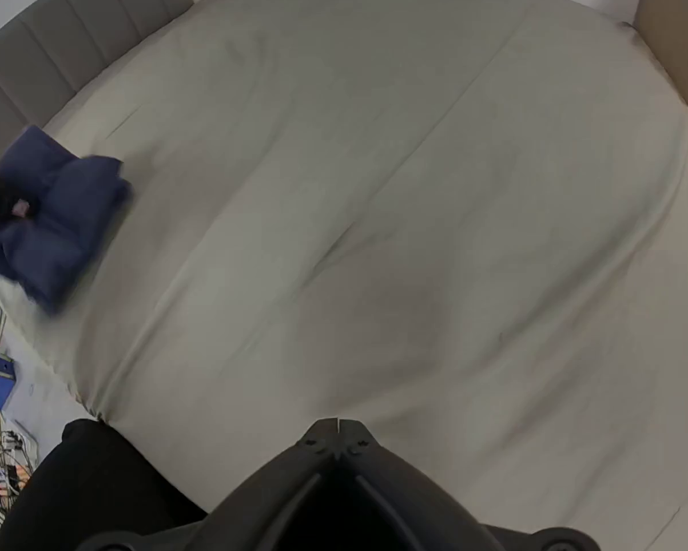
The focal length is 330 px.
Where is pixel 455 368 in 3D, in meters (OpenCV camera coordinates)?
(0.069, 0.057, 0.189)

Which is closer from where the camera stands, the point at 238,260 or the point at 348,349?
the point at 348,349

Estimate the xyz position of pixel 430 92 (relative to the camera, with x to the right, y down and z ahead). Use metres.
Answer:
(0.098, -0.205, 0.321)

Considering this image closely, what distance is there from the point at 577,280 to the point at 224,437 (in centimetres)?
27.2

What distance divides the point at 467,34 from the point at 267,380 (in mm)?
543

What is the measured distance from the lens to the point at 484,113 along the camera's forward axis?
0.968ft

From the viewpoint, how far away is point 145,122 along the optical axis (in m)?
0.40

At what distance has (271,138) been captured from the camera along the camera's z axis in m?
0.32

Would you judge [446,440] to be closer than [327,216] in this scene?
Yes

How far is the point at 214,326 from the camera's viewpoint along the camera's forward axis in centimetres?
22.6

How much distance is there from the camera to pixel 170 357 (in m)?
0.22

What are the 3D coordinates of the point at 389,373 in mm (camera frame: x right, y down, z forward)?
(29, 60, 194)

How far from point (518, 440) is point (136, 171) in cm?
46.7

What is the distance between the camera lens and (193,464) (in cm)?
18.1

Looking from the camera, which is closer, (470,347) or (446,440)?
(446,440)

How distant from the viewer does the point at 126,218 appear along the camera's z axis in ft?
0.99

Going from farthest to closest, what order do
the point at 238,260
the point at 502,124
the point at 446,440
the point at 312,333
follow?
1. the point at 502,124
2. the point at 238,260
3. the point at 312,333
4. the point at 446,440

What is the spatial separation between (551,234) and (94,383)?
402 mm

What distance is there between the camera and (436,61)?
35.6 centimetres

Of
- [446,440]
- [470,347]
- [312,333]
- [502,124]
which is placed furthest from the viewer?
[502,124]

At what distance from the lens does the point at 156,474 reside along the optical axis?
0.19 m

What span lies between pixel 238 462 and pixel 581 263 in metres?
0.28
